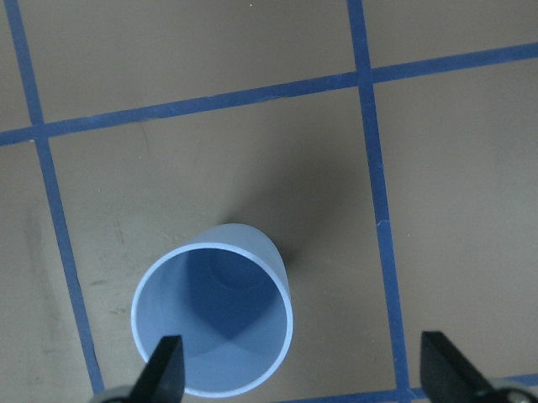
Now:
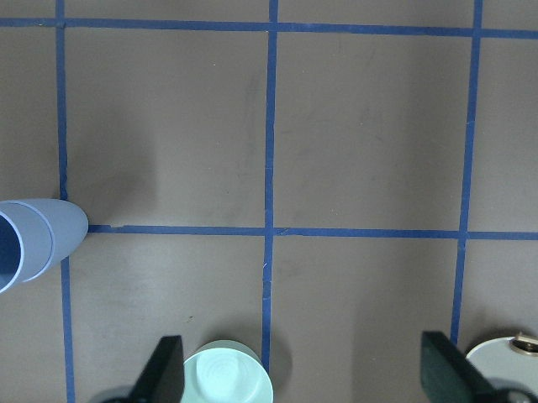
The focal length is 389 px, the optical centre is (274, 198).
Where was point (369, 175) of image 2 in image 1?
hidden
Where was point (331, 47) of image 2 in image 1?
[134, 146]
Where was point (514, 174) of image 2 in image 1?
[471, 291]
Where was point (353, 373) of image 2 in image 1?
out of view
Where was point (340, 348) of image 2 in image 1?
out of view
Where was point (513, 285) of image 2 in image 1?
out of view
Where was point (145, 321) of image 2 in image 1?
out of view
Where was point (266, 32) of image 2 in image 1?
[32, 141]
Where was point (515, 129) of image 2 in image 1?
[461, 221]
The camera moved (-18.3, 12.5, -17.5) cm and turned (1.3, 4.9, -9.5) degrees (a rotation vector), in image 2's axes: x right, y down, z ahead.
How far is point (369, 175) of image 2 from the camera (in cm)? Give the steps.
Match in image 1: hidden, so can't triangulate
Depth by eye ≈ 46.4 cm
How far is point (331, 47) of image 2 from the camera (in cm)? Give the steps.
Match in image 1: (134, 146)
Lens distortion: small
Corrected for the turn = (134, 146) rotated by (-1.3, -4.9, 9.5) degrees = (106, 127)
Parallax in x = 106 − 331 = -225 px
Pixels from centre = 106 − 274 = -168 px
Depth = (focal length × move right − pixels from centre × move ahead) ÷ parallax = (389 × (-18.3) − (-168) × (-17.5)) ÷ (-225) = (-7118.7 − 2940) ÷ (-225) = -10058.7 ÷ (-225) = 44.7 cm
